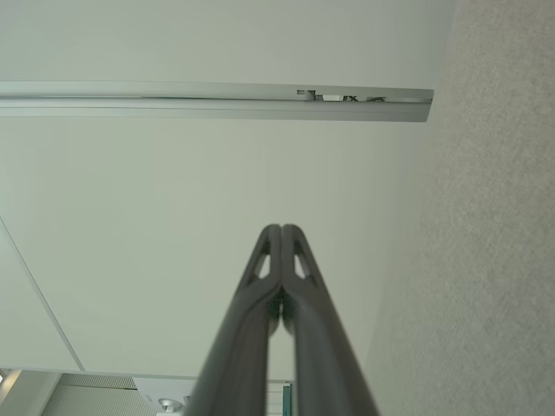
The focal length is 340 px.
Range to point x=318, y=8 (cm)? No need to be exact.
Point x=318, y=8 lies at roughly 55 centimeters from the camera.
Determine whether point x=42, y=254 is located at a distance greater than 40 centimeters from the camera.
Yep
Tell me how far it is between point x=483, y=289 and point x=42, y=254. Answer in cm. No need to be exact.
The straight-line distance between point x=483, y=289 and point x=42, y=254 is 104 centimeters.
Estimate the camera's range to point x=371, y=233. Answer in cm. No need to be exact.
From where the picture was taken, point x=371, y=233 is about 81 centimeters away.
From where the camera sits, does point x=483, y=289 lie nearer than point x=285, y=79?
Yep
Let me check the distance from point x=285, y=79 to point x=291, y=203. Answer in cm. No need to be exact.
As the crow flies, point x=285, y=79 to point x=291, y=203 is 27 centimeters.
